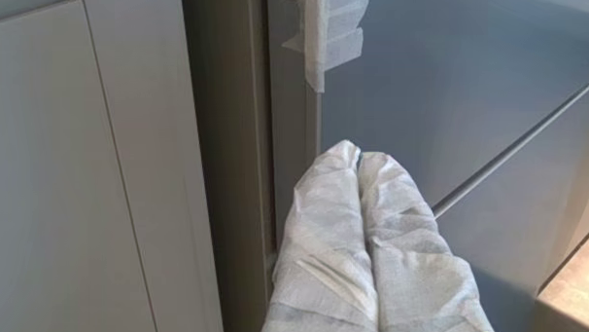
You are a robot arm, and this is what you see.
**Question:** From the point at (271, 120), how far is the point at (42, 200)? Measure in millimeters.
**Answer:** Straight line: 172 mm.

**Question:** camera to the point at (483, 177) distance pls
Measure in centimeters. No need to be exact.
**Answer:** Maybe 71 cm.

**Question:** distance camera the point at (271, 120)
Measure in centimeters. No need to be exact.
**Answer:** The point at (271, 120) sits about 48 cm away.

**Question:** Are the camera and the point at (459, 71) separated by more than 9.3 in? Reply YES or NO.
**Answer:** YES.

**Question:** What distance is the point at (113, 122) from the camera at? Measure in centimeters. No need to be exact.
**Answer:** It's about 42 cm away.

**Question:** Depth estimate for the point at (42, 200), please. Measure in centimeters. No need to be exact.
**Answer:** Depth: 41 cm.

